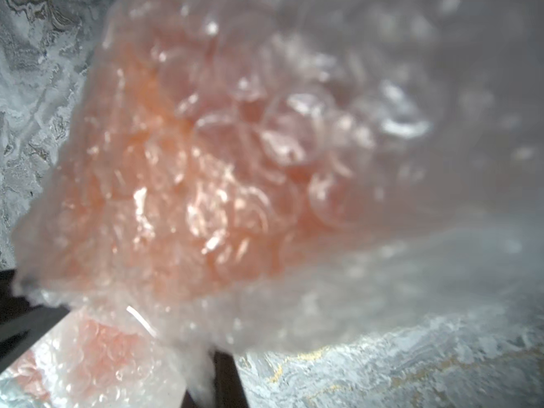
For the spot at pixel <8, 106> and the spot at pixel <433, 407>, whose distance to the camera is larger? Tell me briefly.

The spot at pixel <8, 106> is the more distant one.

i need the depth for the spot at pixel <257, 370>
Tell me briefly.

Looks like 165 millimetres.

What's the depth of the spot at pixel <91, 23> in this frame? Tell me briefly.

Close to 152 millimetres.

Range to the spot at pixel <428, 346>? Tell me briefly.

135 millimetres from the camera.

Do you think the spot at pixel <435, 337> or the spot at pixel <44, 76> is closer to the camera? Tell me briefly.

Should be the spot at pixel <435, 337>.

The spot at pixel <433, 407> is how far from the spot at pixel <44, 76>? Tell me briefly.

approx 288 millimetres

